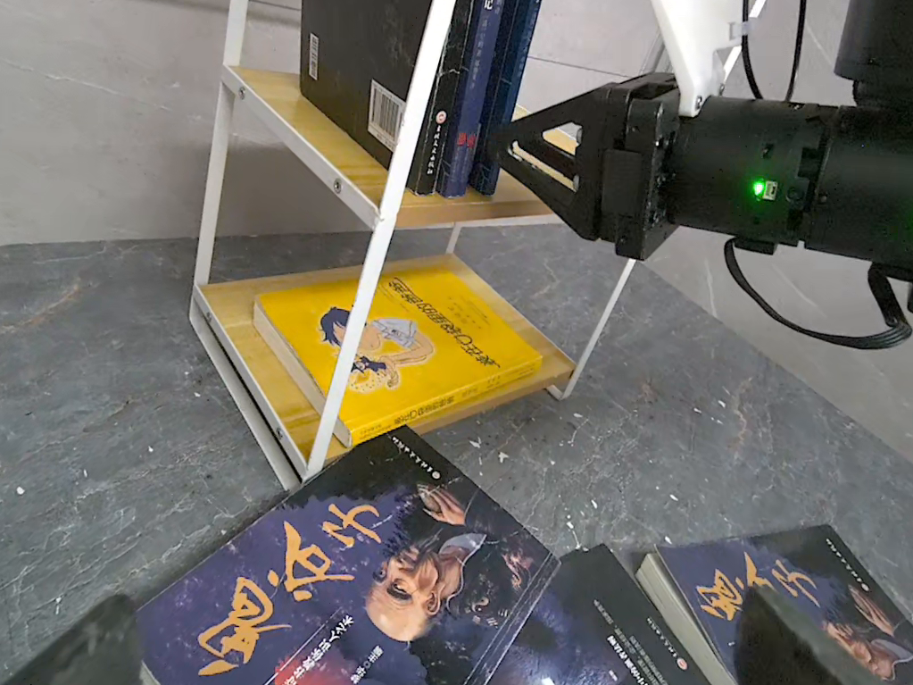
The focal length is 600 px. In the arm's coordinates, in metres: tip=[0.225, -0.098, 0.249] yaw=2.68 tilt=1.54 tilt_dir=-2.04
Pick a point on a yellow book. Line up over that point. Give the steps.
Yellow book: pixel (398, 347)
Where the gripper would land: below the picture
Gap right in the picture ≈ 0.013 m
Gap up in the picture ≈ 0.345 m
Picture right, in the arm's axes = (cos(yaw), sin(yaw)) = (cos(2.68), sin(2.68)) = (-0.895, 0.445)
Picture up, in the arm's axes = (-sin(yaw), cos(yaw)) = (-0.445, -0.895)
Move = gap right × picture right + gap up × picture up = 0.013 × (-0.895, 0.445) + 0.345 × (-0.445, -0.895) = (-0.165, -0.303) m
Target = tip + move = (0.225, -0.098) + (-0.165, -0.303) = (0.060, -0.401) m
Length of the move = √((-0.165)² + (-0.303)²) = 0.345 m
Already lined up (within 0.02 m)? 0.345 ≥ 0.02, so no
